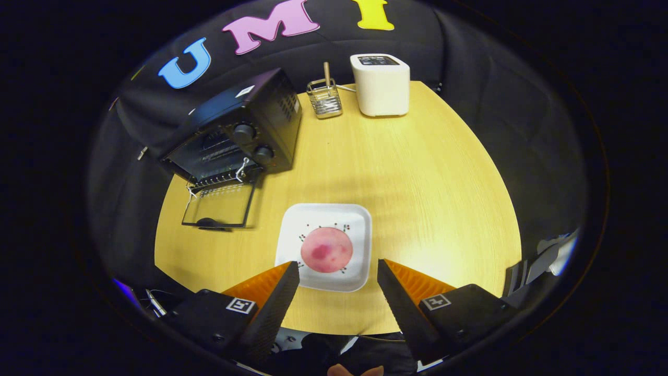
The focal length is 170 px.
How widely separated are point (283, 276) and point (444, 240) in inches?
9.18

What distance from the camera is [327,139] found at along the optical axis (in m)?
0.37

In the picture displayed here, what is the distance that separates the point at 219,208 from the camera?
0.35 m

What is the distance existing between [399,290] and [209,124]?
33.7 cm

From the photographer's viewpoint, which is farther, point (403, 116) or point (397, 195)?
point (403, 116)

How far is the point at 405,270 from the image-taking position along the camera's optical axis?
0.12m

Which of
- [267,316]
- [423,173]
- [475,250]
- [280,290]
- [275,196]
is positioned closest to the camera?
[267,316]

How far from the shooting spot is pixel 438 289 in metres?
0.08

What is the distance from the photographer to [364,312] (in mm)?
196

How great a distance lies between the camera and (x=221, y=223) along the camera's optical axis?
12.10 inches

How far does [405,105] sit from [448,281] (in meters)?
0.41

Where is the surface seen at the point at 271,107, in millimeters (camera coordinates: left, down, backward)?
(122, -183, -256)

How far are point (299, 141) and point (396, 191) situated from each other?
0.26 metres

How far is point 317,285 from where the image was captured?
0.722ft

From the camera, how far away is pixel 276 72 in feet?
0.89

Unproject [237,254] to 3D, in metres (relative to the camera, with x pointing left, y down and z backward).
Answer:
(0.205, 0.138, -0.283)

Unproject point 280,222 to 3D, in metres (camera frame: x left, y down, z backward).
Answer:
(0.106, 0.058, -0.295)

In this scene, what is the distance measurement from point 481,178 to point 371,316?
0.34 metres

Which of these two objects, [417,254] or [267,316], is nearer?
[267,316]

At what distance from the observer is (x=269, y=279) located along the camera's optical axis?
10.6 centimetres

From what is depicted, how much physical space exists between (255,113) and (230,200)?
0.25 meters

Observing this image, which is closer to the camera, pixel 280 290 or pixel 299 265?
pixel 280 290

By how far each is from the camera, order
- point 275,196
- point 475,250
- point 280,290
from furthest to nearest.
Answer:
point 275,196 > point 475,250 > point 280,290
